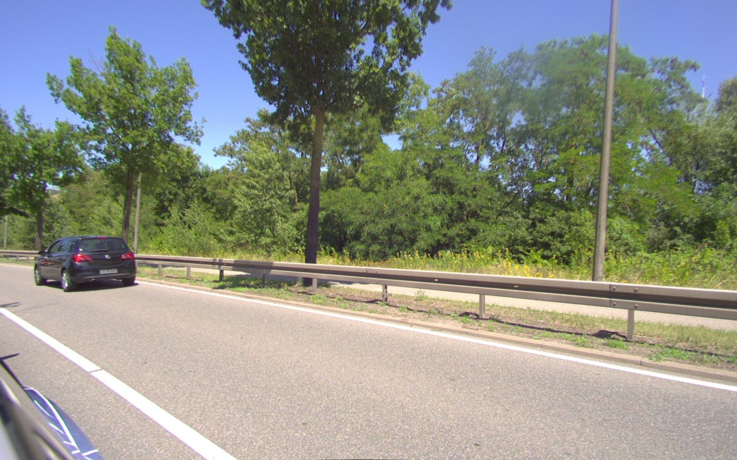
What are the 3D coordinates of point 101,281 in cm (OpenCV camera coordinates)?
(-653, 130, 955)

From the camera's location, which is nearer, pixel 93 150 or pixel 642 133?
pixel 642 133

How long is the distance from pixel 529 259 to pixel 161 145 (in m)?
16.5

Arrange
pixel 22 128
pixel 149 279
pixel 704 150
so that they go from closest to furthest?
pixel 149 279 < pixel 704 150 < pixel 22 128

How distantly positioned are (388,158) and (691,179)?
627 inches

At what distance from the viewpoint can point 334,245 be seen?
26088 mm

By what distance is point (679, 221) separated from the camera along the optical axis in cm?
1965

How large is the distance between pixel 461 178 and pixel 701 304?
15814 mm

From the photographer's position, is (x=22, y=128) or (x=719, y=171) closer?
(x=719, y=171)

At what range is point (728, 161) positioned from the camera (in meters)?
17.0

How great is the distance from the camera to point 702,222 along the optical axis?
55.6 ft

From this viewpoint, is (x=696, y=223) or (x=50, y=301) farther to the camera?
(x=696, y=223)

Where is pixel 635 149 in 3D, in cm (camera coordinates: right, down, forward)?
(1130, -320, 1584)

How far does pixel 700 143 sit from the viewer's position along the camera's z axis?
1981 cm

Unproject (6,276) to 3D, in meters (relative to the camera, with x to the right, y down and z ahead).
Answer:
(-14.28, 1.88, 15.36)

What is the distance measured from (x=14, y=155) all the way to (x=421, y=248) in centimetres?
2439

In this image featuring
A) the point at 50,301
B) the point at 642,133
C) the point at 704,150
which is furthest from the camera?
the point at 704,150

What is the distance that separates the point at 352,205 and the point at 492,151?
7.84 metres

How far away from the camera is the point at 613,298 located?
4700mm

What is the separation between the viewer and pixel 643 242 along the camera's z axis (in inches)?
605

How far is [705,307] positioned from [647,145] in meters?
15.6

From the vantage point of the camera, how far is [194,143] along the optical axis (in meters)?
17.1

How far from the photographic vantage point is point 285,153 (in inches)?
1106
